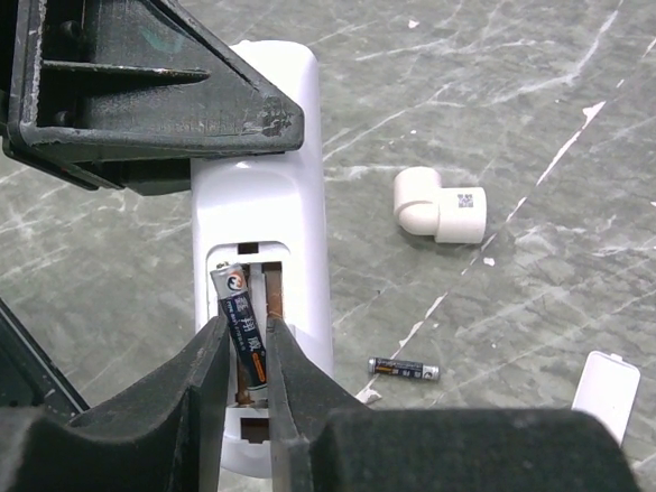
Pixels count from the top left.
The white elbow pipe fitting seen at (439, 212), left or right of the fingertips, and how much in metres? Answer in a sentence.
That's 0.119 m to the right.
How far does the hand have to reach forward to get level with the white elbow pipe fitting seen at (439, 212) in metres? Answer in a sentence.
I'd say 0.151 m.
